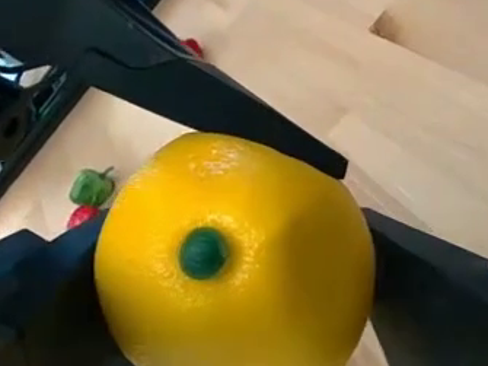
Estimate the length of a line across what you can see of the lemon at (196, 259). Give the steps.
Real span ≈ 4.6 cm
Edges: (103, 220), (363, 330)
Apparent span = √((363 − 103)² + (330 − 220)²) = 282 px
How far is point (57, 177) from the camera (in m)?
0.45
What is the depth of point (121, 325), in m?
0.07
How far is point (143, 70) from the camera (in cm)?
8.5
